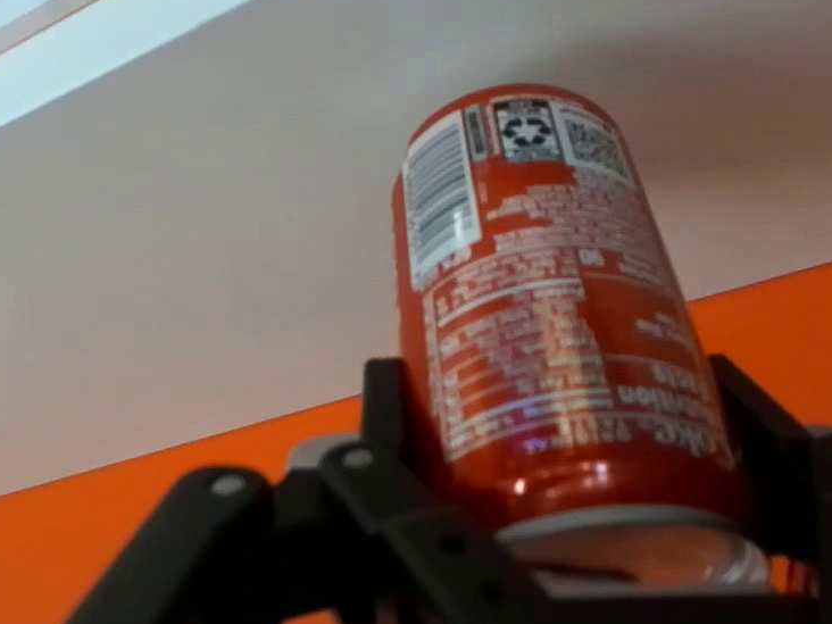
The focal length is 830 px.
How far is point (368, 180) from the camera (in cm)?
22.7
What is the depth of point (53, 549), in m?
0.409
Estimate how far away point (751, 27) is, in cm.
19.3
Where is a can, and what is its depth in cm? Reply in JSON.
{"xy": [563, 391], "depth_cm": 12.4}
